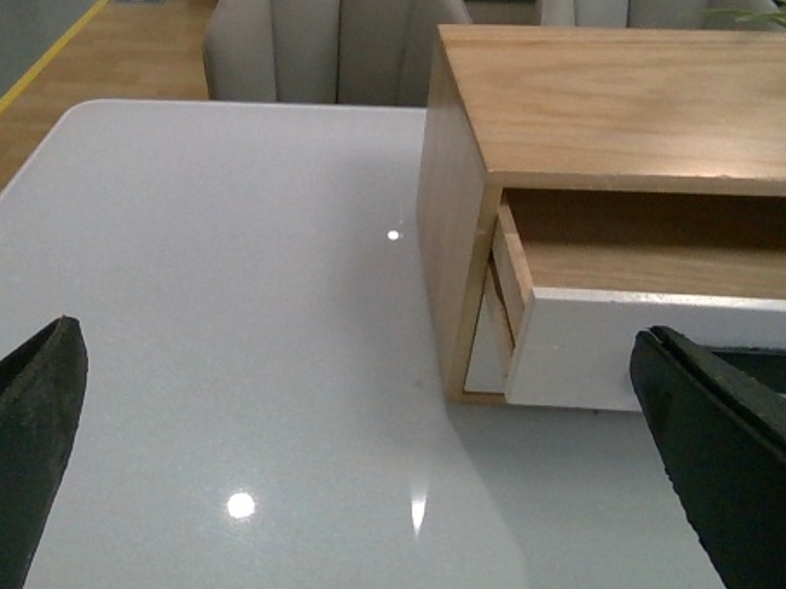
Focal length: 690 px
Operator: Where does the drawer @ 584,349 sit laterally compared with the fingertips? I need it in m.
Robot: right by 0.141
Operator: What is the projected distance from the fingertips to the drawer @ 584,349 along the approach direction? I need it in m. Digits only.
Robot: 0.189
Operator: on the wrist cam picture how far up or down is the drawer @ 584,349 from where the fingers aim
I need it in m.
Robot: down by 0.172
